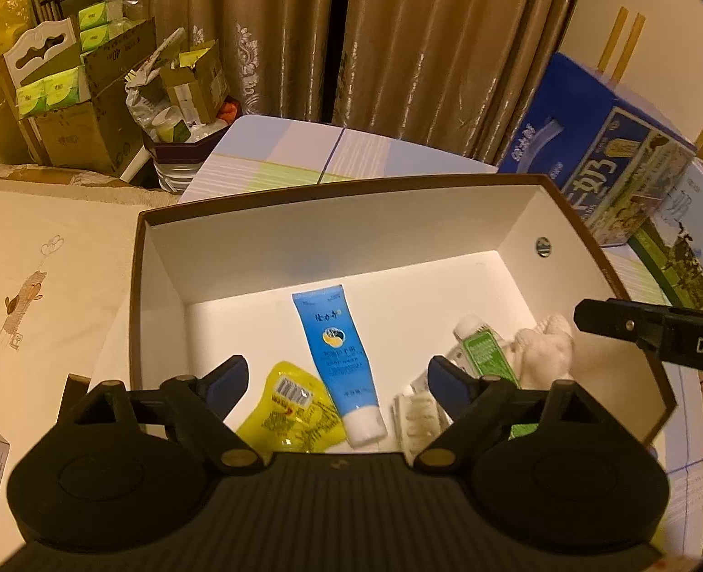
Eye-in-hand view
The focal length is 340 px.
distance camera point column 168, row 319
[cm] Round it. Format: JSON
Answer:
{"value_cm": 22}
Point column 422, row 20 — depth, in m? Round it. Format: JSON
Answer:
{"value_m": 0.94}
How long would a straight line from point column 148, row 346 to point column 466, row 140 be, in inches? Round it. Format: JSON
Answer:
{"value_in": 57}
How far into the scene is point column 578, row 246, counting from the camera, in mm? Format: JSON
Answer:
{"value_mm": 258}
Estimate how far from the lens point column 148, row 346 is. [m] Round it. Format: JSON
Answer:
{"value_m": 0.16}
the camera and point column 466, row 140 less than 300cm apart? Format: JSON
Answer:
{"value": true}
